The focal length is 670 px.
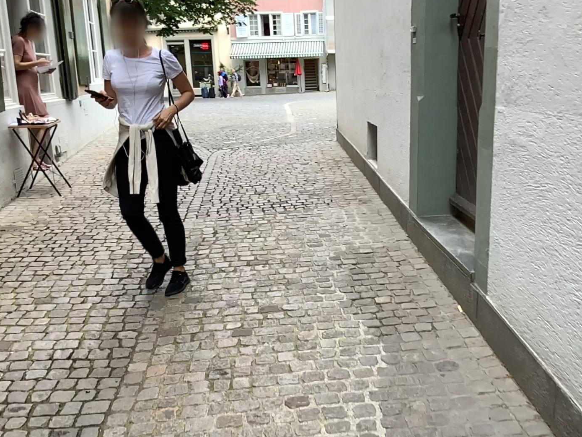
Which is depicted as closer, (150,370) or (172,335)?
(150,370)

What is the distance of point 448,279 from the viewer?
143 inches

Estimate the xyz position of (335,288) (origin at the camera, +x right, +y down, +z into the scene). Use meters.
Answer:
(0.26, 0.40, 3.82)

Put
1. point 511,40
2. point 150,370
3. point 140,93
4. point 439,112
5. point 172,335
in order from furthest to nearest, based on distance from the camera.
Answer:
1. point 439,112
2. point 140,93
3. point 172,335
4. point 150,370
5. point 511,40

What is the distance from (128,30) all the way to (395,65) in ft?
6.87

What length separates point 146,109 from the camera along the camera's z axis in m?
3.75

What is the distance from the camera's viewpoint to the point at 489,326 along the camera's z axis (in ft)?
9.61

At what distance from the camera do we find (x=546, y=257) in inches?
92.8

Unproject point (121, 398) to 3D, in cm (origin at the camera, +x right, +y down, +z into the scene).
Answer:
(-70, 75, 277)

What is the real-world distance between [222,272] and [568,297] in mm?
2411

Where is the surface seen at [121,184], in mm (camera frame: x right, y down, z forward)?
(-957, -188, 3853)

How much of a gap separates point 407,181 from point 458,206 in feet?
2.10

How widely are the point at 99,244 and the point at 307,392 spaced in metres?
2.71

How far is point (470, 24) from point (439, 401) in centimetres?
236

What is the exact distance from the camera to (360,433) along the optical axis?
2.40m

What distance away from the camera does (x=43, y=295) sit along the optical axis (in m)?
3.94

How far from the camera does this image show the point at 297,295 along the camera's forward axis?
3.76 metres

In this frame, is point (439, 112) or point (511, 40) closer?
point (511, 40)

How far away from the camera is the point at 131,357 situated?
3.13 metres

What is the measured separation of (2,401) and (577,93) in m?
2.48

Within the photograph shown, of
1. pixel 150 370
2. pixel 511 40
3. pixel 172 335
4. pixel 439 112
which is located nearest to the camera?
pixel 511 40

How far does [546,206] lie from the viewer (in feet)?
7.69

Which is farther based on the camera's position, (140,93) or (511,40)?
(140,93)
